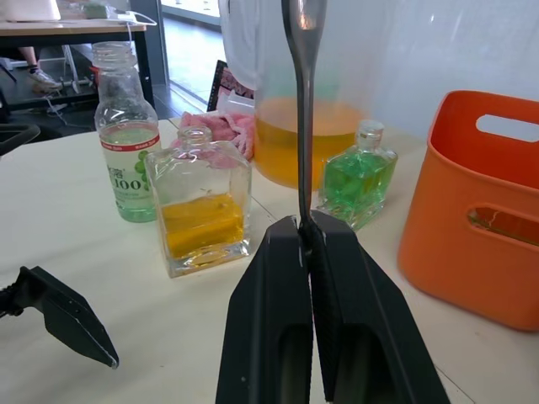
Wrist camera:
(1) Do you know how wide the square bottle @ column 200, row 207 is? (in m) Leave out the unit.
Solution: 0.090
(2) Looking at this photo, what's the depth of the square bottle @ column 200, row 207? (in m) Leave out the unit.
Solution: 0.318
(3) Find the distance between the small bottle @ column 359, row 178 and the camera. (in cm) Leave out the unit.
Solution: 38.5
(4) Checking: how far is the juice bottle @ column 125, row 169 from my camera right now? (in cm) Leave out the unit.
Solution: 37.0
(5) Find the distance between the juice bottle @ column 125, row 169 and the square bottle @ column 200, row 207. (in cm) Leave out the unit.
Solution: 11.8
